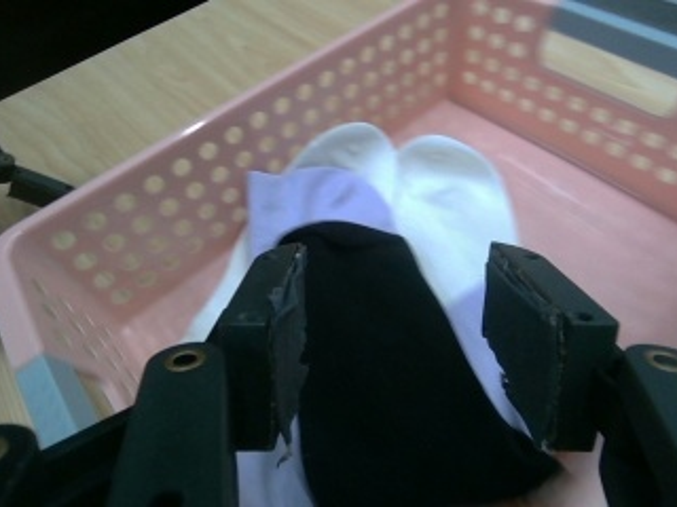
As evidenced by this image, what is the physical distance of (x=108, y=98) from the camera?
385 millimetres

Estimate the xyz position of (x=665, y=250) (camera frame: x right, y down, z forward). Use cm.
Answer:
(17.2, -0.2, 23.4)

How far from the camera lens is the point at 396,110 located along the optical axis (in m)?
0.296

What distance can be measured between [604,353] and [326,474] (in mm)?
142

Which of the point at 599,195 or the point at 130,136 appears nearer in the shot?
the point at 599,195

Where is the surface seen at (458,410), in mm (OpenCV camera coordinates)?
(49, 64, 184)

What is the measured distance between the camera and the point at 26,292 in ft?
0.583

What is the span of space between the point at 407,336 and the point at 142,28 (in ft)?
4.135

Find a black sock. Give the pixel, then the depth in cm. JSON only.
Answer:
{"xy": [386, 360], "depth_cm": 19.9}

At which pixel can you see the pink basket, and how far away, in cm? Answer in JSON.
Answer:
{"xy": [123, 224], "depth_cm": 21.7}

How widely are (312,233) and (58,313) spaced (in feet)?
0.379

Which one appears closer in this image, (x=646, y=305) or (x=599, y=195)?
(x=646, y=305)

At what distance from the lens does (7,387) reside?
0.797 feet

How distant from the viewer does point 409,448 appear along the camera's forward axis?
0.180 meters

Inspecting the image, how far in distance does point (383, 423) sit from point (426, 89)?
0.716ft

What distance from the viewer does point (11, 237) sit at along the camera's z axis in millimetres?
188

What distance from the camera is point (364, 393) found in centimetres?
19.3

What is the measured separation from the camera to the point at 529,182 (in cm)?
27.2

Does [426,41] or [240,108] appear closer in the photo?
[240,108]
